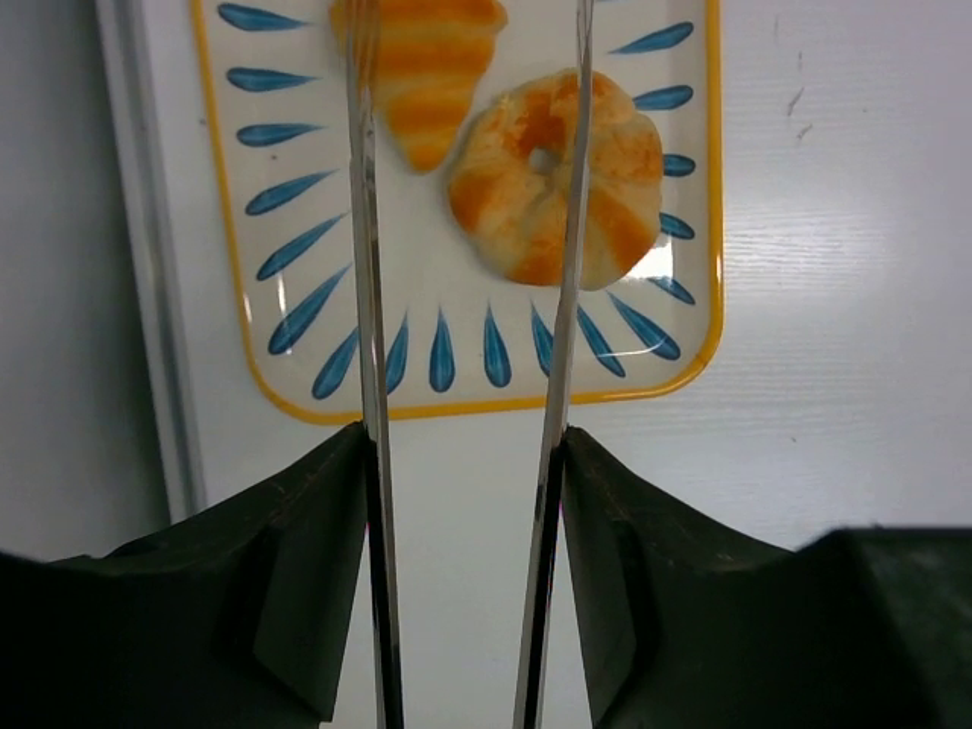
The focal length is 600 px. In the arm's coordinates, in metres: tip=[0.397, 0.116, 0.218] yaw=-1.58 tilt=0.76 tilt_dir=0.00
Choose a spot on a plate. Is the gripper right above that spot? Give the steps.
Plate: pixel (467, 333)
Spot straight below the gripper: (481, 361)
Error right in the image: about -0.008 m
Error up in the image: about 0.016 m
Image right, in the arm's axes = (cos(yaw), sin(yaw)) = (cos(-1.58), sin(-1.58)) = (-0.009, -1.000)
Image up, in the arm's axes = (-sin(yaw), cos(yaw)) = (1.000, -0.009)
Move = error right * image right + error up * image up = -0.008 * (-0.009, -1.000) + 0.016 * (1.000, -0.009) = (0.016, 0.008) m
New position = tip + move = (0.397, 0.116) + (0.016, 0.008) = (0.413, 0.124) m
Distance to move = sqrt(0.016^2 + 0.008^2) = 0.018 m
Lined up (within 0.02 m)? 0.018 < 0.02, so yes
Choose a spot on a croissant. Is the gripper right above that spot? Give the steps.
Croissant: pixel (436, 44)
Spot straight below the gripper: (481, 361)
Error right in the image: about -0.019 m
Error up in the image: about 0.157 m
Image right, in the arm's axes = (cos(yaw), sin(yaw)) = (cos(-1.58), sin(-1.58)) = (-0.009, -1.000)
Image up, in the arm's axes = (-sin(yaw), cos(yaw)) = (1.000, -0.009)
Move = error right * image right + error up * image up = -0.019 * (-0.009, -1.000) + 0.157 * (1.000, -0.009) = (0.157, 0.018) m
New position = tip + move = (0.397, 0.116) + (0.157, 0.018) = (0.554, 0.134) m
Distance to move = sqrt(0.157^2 + 0.018^2) = 0.158 m
Lined up (within 0.02 m)? 0.158 >= 0.02, so no
